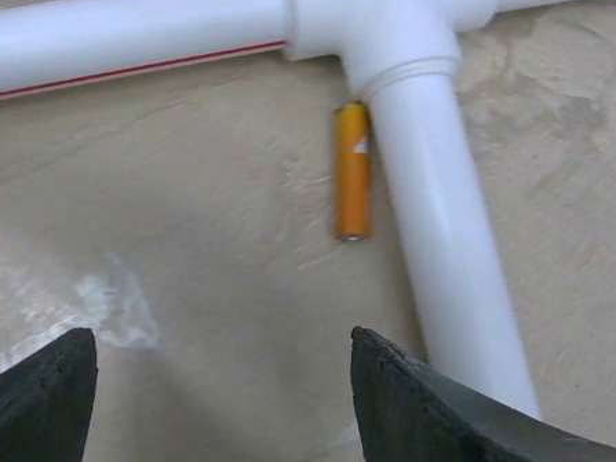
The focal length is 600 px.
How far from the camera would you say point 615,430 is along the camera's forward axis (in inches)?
7.77

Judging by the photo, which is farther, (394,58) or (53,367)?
(394,58)

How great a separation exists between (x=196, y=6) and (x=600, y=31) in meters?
0.146

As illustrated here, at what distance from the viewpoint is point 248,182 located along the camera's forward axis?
0.193m

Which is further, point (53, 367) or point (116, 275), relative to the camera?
point (116, 275)

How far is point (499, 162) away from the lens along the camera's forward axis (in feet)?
0.687

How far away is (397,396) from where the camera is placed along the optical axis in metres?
0.109

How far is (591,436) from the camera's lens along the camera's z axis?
0.196m

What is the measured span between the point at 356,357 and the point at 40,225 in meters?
0.106

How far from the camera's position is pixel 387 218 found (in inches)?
7.78

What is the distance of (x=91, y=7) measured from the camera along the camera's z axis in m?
0.167

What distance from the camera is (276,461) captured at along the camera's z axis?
0.177 metres

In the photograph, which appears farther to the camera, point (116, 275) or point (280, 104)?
point (280, 104)

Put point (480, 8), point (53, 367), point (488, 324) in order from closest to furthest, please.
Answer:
1. point (53, 367)
2. point (488, 324)
3. point (480, 8)

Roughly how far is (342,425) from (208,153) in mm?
95

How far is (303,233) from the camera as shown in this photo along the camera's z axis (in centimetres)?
19.3

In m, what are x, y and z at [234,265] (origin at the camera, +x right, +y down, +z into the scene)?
(-0.023, 0.011, 0.187)

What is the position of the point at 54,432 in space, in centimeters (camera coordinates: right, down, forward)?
(-4.6, 3.6, 10.2)

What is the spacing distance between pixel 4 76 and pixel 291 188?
9.3 centimetres

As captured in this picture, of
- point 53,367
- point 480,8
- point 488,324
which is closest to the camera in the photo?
point 53,367

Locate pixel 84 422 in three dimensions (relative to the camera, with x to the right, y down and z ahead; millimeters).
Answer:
(-49, 42, 124)

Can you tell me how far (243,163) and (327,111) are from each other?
3.4 centimetres

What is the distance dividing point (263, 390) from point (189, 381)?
0.075 feet
